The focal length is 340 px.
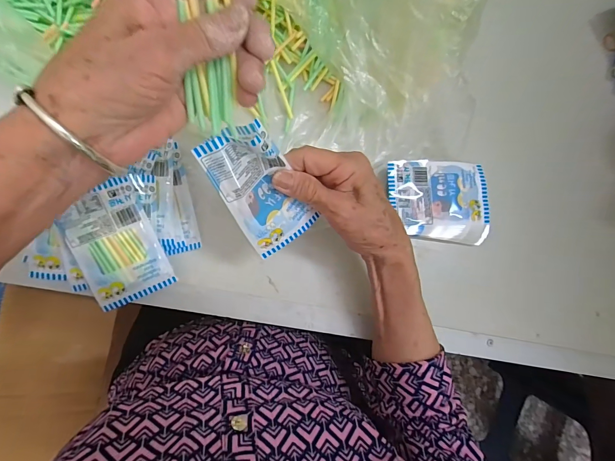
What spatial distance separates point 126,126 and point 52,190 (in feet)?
0.171

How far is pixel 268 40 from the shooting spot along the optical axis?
193 millimetres

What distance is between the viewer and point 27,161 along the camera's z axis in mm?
160

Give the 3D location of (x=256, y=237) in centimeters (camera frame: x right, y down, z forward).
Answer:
(-3.8, 0.5, 25.7)

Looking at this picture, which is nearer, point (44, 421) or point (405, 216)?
point (405, 216)

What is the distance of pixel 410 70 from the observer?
309 millimetres

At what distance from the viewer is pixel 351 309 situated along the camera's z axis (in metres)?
0.353

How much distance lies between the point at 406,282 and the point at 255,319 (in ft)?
0.511

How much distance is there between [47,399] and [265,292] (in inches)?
13.06

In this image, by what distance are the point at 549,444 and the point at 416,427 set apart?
3.641 feet

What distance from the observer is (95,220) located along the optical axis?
28.4cm

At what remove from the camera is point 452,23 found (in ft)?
0.833

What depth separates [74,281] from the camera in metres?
0.304

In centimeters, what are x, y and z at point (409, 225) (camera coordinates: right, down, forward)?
(10.3, -0.5, 34.4)

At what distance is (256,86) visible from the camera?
0.636ft

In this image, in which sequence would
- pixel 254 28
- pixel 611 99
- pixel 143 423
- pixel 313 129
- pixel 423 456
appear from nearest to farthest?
pixel 254 28, pixel 143 423, pixel 423 456, pixel 313 129, pixel 611 99

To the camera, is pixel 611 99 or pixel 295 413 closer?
pixel 295 413

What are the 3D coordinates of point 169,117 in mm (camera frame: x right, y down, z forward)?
(-80, -66, 197)

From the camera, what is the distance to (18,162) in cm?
15.9

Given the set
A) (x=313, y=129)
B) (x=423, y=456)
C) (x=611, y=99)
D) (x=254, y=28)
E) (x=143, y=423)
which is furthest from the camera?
(x=611, y=99)

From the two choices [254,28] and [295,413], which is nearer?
[254,28]

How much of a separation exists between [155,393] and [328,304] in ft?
0.566

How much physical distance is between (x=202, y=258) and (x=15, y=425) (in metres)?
0.328
